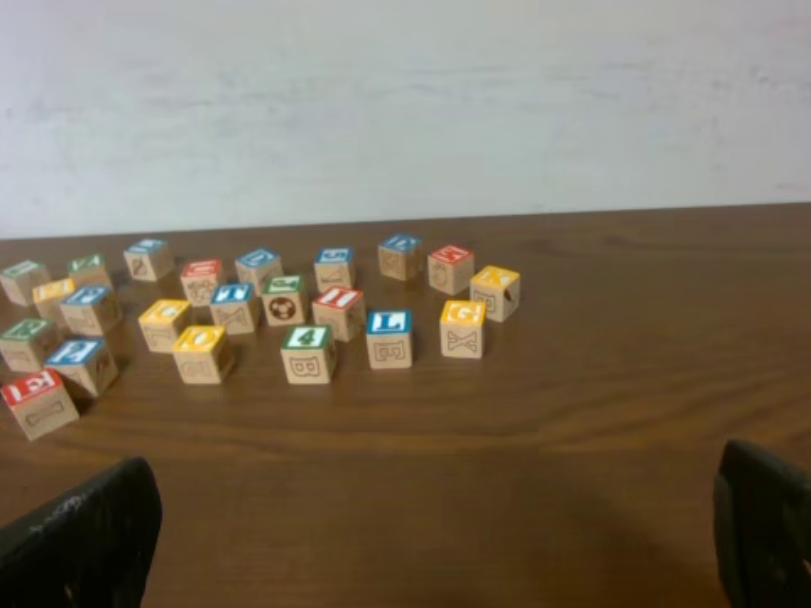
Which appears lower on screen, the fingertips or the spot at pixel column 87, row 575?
The spot at pixel column 87, row 575.
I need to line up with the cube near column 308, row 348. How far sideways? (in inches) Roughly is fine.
Left by 3 inches.
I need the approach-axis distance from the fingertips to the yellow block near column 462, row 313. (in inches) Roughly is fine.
11 inches.
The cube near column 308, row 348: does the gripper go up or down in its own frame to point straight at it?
Down.
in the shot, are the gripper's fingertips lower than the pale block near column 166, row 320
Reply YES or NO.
YES.
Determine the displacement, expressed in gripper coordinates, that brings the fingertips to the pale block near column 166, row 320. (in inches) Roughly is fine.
Left by 8 inches; down by 4 inches; forward by 12 inches.
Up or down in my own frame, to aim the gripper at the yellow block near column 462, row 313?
Down.
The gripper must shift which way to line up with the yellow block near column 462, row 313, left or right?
Right.
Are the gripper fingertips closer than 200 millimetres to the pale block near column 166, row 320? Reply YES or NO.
NO.
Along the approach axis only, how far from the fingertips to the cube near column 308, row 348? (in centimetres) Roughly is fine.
25 centimetres.
